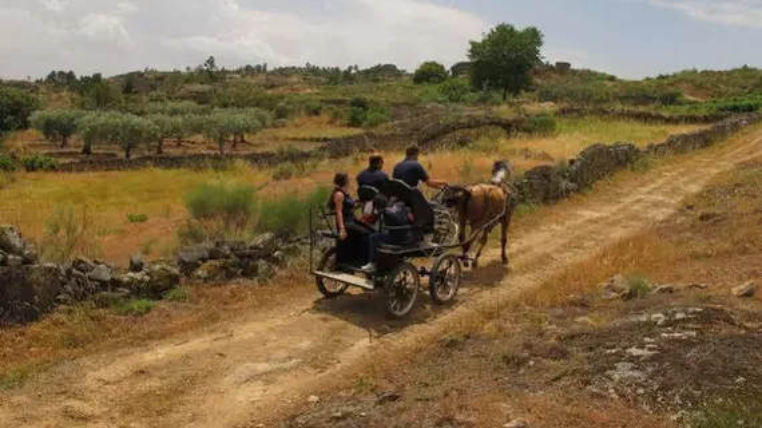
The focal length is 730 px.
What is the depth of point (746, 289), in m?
9.188
